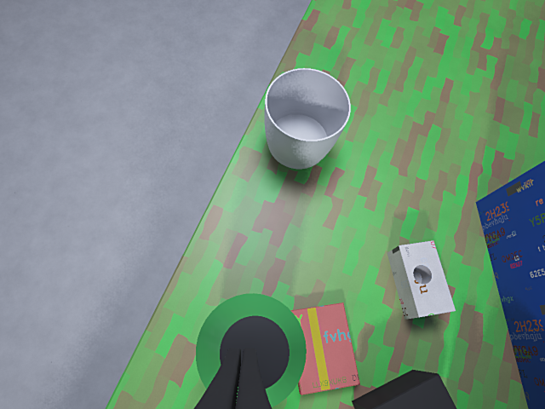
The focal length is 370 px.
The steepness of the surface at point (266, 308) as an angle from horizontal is 63°.
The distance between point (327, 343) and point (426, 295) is 0.097 metres.
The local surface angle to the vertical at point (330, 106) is 5°.
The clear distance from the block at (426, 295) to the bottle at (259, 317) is 0.117 metres.
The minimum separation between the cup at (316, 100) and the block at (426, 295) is 0.112 metres.
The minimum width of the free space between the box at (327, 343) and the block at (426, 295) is 0.057 metres.
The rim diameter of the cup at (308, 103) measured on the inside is 0.076 metres.
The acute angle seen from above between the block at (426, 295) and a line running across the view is 81°.
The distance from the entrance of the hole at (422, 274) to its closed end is 0.020 metres.
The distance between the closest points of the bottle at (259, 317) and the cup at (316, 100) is 0.144 metres.
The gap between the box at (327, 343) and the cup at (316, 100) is 0.138 metres.
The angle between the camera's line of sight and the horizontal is 69°.
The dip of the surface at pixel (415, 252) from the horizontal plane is 0°.
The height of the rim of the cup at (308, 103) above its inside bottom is 0.066 metres.
